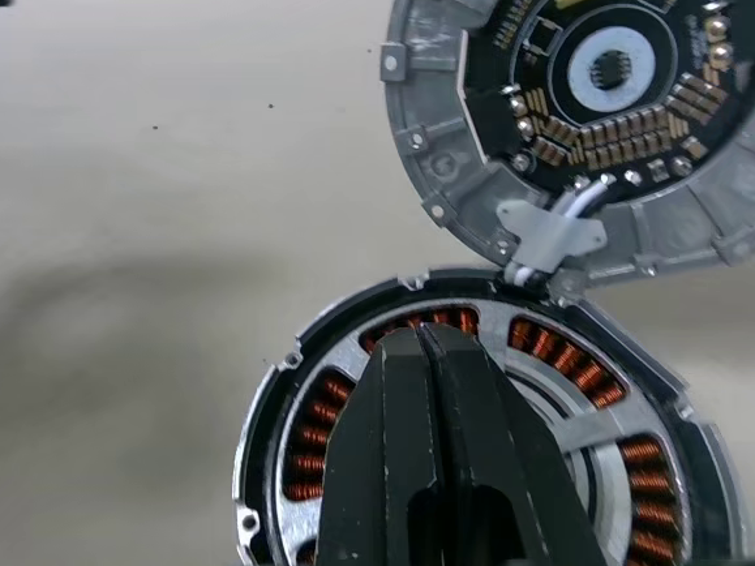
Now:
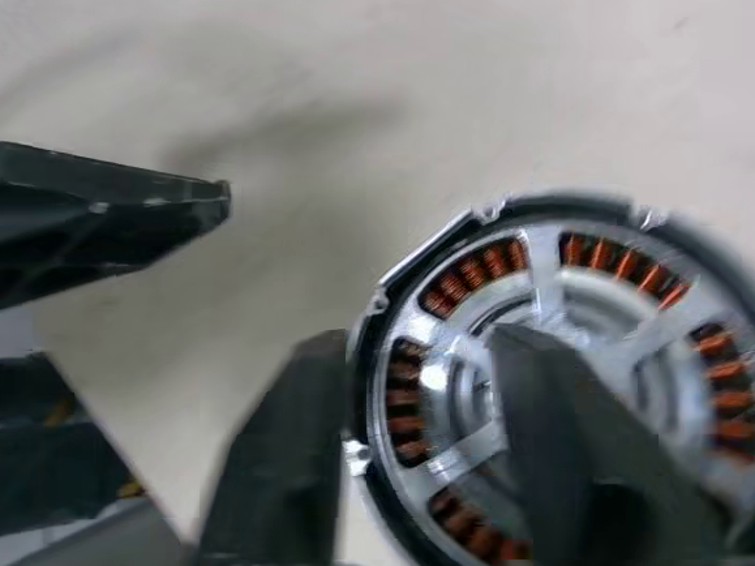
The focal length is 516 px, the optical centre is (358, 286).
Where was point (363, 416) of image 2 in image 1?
on the gripper
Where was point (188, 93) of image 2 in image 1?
[16, 203]
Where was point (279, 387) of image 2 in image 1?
on the gripper
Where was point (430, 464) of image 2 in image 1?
moved
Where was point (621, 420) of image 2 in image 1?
on the gripper
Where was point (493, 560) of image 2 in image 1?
on the gripper
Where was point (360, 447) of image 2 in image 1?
on the gripper
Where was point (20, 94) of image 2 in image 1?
out of view
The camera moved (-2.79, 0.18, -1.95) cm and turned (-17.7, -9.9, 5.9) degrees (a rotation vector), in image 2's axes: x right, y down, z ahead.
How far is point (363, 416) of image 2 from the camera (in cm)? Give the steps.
Same point in image 1: it moves with the camera, so can't triangulate
Depth: about 9.8 cm
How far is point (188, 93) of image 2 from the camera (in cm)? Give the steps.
Same point in image 1: (16, 203)
Lens distortion: small
With the camera's turn undone = (16, 203) rotated by (17.7, 9.9, -5.9) degrees = (95, 75)
Parallax in x = 95 - 188 = -93 px
Pixels from centre = 95 - 358 = -263 px
Depth = (focal length * move right - pixels from centre * move ahead) / parallax = (516 * (-2.79) - (-263) * (-1.95)) / (-93) = (-1439.64 - 512.85) / (-93) = -1952.49 / (-93) = 21.0 cm
